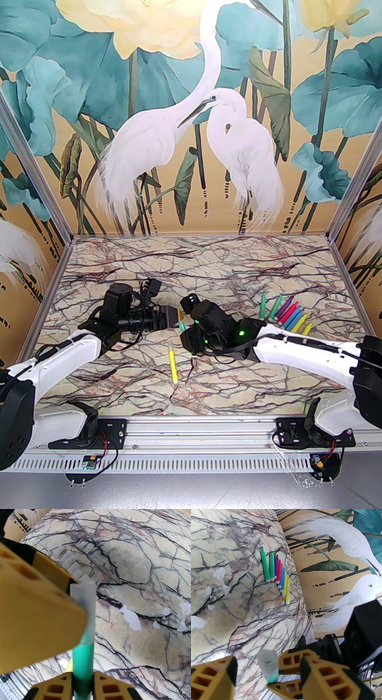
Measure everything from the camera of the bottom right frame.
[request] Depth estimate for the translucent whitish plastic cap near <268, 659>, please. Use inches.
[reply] 3.0in
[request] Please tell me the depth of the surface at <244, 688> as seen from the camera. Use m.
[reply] 0.224m
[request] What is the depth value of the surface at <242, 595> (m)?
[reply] 0.276m
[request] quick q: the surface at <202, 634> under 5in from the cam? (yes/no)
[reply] no
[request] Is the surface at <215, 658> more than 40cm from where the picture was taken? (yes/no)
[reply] no
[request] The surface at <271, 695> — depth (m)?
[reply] 0.306m
